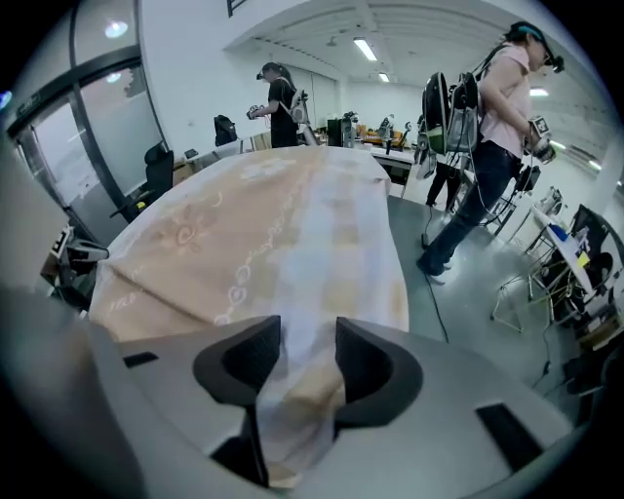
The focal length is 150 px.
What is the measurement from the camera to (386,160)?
4.516 ft

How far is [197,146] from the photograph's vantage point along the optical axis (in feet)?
5.26

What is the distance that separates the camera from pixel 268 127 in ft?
7.93

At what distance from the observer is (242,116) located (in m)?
1.92

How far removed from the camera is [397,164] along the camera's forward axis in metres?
1.32

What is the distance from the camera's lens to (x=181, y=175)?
140.0 centimetres

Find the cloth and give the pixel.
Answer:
(273, 224)
